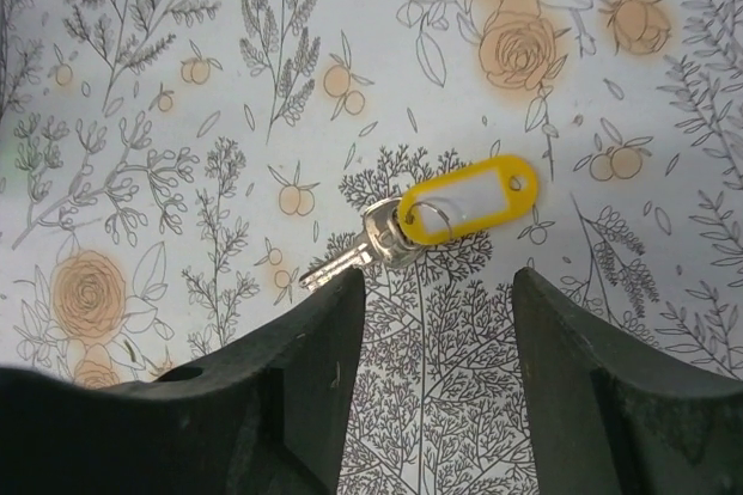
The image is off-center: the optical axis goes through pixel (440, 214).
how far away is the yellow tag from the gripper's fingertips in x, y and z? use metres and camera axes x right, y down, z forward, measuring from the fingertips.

(0.015, -0.025, 0.028)

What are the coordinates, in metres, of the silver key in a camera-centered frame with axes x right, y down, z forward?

(-0.021, 0.012, 0.187)

